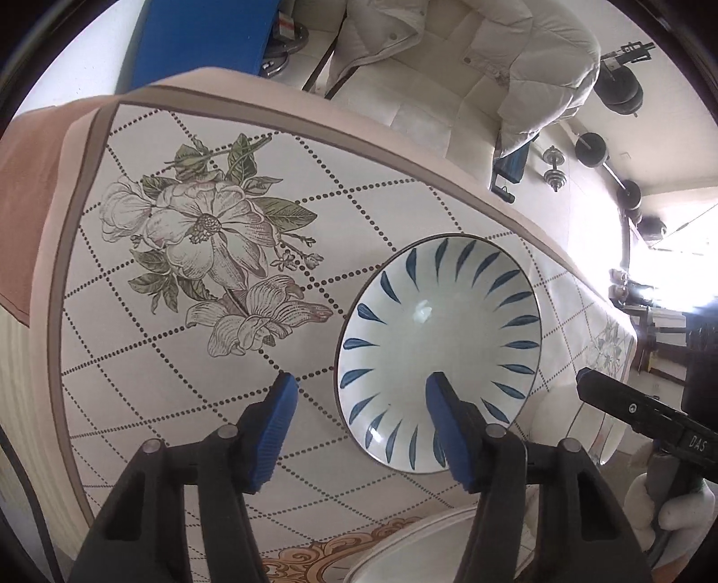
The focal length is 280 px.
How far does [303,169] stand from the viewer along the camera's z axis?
0.163 m

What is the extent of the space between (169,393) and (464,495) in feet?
0.938

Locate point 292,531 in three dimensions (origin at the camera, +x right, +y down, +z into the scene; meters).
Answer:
(-0.059, 0.198, 0.175)

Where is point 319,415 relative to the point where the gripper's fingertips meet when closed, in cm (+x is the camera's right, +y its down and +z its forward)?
(-2.8, 4.1, 4.6)

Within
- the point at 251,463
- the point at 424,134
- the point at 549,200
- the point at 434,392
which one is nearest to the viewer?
the point at 251,463

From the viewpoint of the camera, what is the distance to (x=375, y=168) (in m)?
0.176

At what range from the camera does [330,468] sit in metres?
0.181

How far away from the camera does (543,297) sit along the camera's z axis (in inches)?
9.06

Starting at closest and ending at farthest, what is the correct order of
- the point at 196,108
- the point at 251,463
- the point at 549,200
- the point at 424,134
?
the point at 251,463 < the point at 196,108 < the point at 424,134 < the point at 549,200

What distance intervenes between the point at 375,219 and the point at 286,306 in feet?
0.268

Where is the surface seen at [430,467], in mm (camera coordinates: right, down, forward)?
(52, 122, 175)

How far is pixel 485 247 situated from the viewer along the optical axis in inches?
7.01

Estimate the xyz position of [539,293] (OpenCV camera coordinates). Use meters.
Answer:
(0.175, -0.011, 0.228)

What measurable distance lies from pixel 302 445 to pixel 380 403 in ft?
0.210

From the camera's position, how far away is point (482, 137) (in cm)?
53.4

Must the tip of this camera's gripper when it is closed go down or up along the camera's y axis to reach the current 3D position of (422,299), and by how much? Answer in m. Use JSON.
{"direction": "up", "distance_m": 0.039}

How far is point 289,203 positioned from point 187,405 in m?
0.151

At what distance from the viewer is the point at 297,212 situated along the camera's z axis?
0.164 metres

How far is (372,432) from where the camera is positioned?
0.171 meters

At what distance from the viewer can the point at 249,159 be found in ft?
0.501

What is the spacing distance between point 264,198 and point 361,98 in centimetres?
46.4

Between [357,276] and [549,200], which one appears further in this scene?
[549,200]

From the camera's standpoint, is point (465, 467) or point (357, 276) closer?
point (465, 467)

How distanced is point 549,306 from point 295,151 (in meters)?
0.270

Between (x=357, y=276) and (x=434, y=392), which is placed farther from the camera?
(x=357, y=276)

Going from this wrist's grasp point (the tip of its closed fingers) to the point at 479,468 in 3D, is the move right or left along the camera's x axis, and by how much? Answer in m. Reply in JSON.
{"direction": "right", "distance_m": 0.034}

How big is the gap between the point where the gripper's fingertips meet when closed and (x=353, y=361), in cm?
3.6
